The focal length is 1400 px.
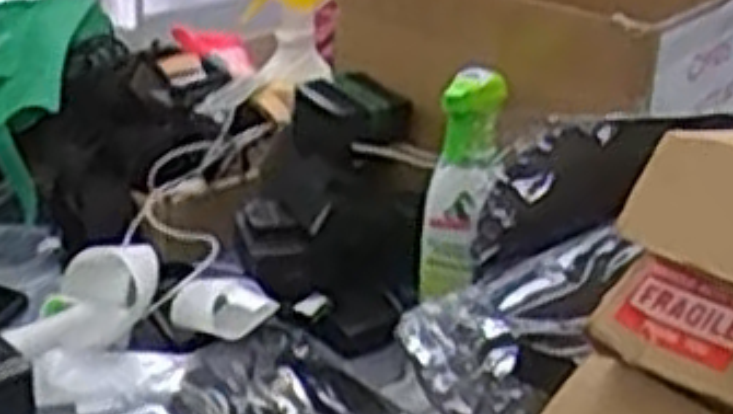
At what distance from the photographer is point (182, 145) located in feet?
4.01

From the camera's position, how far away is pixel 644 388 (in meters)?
0.79

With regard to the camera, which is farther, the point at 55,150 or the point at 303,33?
the point at 303,33

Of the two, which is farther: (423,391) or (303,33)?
(303,33)

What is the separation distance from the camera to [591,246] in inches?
41.17

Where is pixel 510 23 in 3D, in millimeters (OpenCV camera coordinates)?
(114, -145, 1100)

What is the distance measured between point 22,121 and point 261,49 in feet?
1.10

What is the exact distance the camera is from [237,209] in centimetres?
116.3

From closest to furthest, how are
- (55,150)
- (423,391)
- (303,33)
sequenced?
(423,391), (55,150), (303,33)

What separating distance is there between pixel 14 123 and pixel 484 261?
42.4cm

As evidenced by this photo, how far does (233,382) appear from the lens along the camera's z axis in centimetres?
103.2

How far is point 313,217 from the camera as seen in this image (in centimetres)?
111.1

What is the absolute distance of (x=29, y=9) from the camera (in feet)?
4.53

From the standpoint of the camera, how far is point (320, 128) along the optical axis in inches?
45.24

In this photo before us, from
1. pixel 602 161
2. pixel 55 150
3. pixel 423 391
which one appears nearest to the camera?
pixel 423 391

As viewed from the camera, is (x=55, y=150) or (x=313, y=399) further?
(x=55, y=150)

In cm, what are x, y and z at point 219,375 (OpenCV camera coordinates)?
(-10.7, 12.3, 103.7)

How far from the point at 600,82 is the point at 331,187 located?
0.23m

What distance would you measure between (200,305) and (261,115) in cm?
27.3

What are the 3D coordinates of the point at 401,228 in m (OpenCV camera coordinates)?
(0.029, 0.018, 1.153)

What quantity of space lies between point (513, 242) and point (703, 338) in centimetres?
36.1

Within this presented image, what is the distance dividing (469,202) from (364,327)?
13.6cm

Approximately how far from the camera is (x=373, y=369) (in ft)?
3.58
